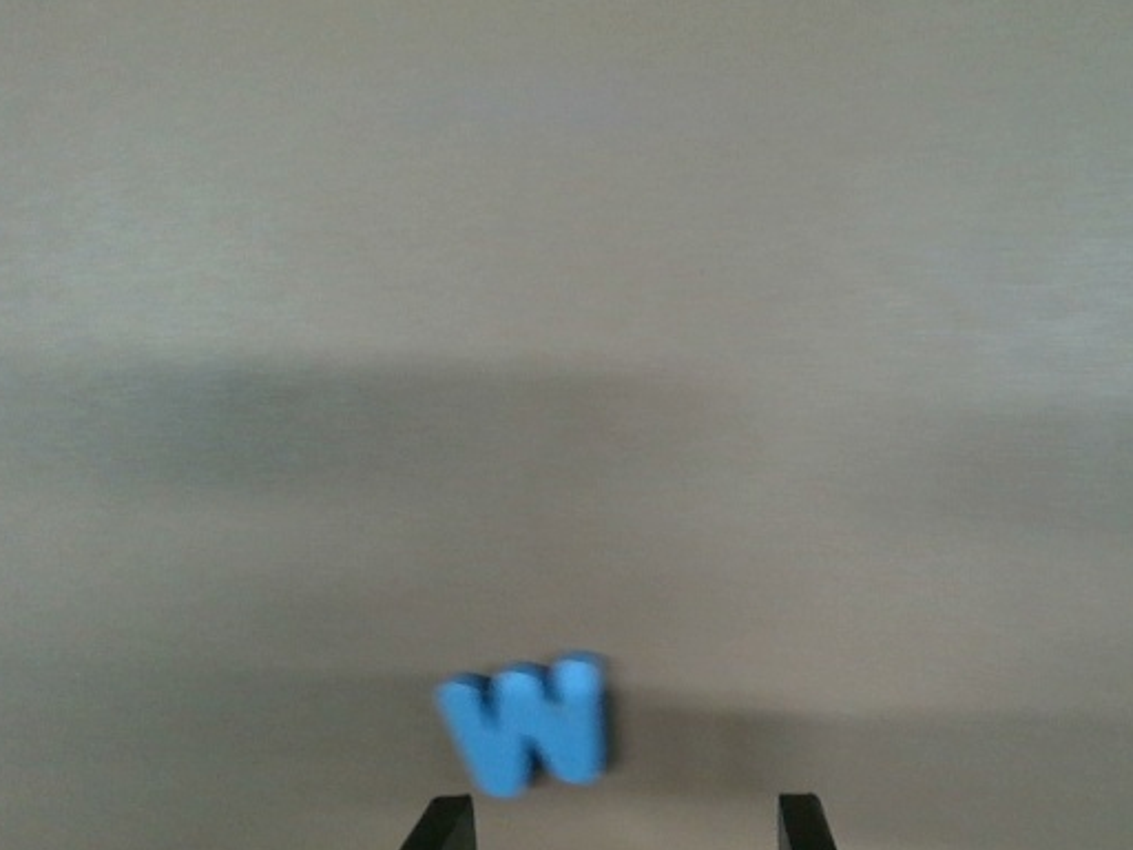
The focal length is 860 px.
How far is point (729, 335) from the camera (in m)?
0.20
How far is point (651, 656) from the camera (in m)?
0.21
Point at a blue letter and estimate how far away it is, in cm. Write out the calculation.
Position in the image: (516, 718)
Edges: (457, 742), (602, 714)
Apparent size = sqrt((602 - 457)**2 + (742 - 714)**2) = 148 px
True size ~ 3.7 cm
Distance = focal length * true size / apparent size = 860 * 3.7 / 148 = 21.5 cm
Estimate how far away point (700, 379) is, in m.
0.20
